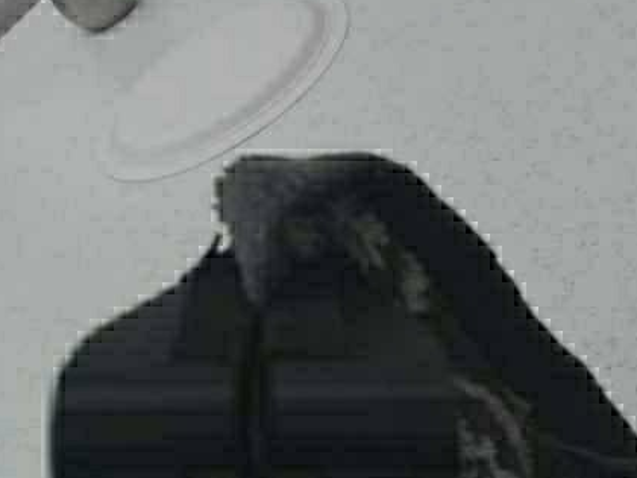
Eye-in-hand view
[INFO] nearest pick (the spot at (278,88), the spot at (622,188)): spot at (622,188)
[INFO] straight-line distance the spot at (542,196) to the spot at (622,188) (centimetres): 3
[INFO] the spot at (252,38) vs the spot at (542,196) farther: spot at (252,38)
